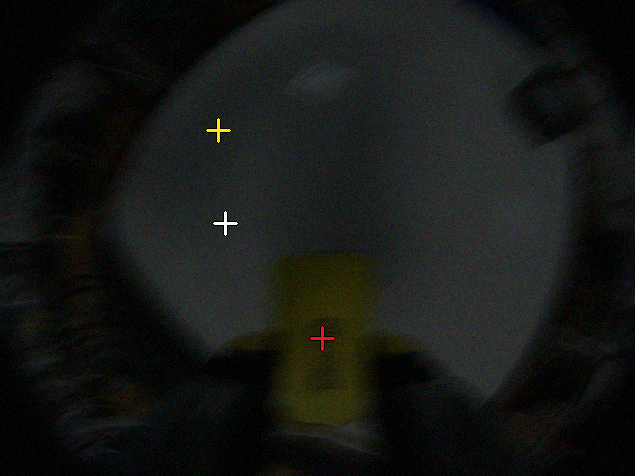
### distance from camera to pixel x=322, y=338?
I'd estimate 88 mm.

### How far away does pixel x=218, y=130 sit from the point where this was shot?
I'd estimate 169 mm.

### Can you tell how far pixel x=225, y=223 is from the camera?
Roughly 166 mm.

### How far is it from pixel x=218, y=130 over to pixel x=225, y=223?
99 mm

